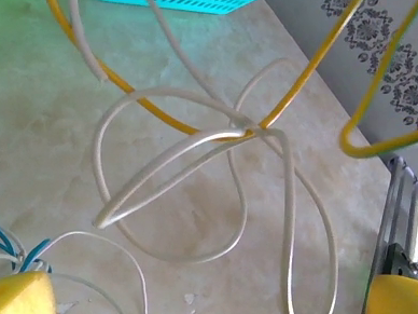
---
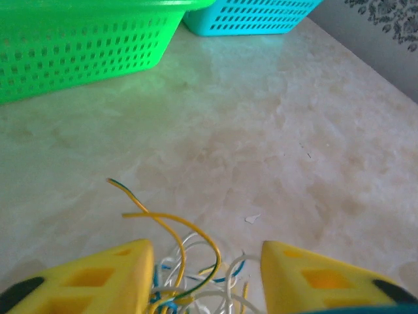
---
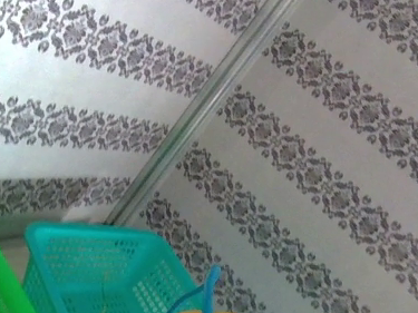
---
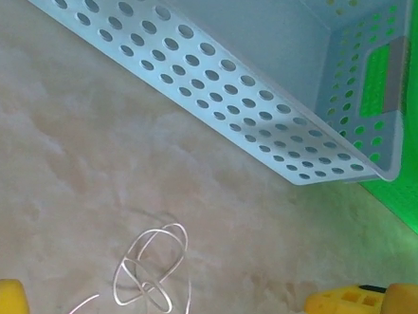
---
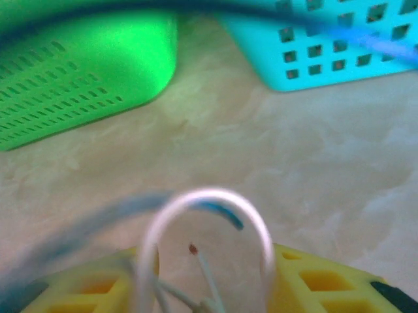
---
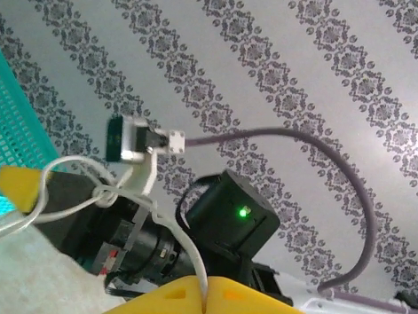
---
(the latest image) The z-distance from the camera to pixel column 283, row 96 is 27 inches.
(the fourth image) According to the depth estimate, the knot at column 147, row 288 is 9 inches from the camera.
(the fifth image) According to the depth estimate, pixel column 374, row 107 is 5 inches from the camera.
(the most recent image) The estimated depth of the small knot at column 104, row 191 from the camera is 10 inches.
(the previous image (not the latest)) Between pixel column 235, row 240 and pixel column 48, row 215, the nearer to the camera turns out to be pixel column 235, row 240.
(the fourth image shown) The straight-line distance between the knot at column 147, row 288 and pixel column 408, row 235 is 13 inches.
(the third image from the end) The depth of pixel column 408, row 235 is 16 inches.
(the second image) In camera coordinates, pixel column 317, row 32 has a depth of 19 inches.
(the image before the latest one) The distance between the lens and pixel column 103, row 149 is 7 inches.
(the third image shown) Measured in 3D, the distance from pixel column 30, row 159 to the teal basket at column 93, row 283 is 9 inches.
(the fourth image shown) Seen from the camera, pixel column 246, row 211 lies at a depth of 11 inches.
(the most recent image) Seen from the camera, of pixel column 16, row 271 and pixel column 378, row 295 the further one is pixel column 378, row 295.
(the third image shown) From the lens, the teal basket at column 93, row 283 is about 27 inches away.
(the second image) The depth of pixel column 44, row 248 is 6 inches.
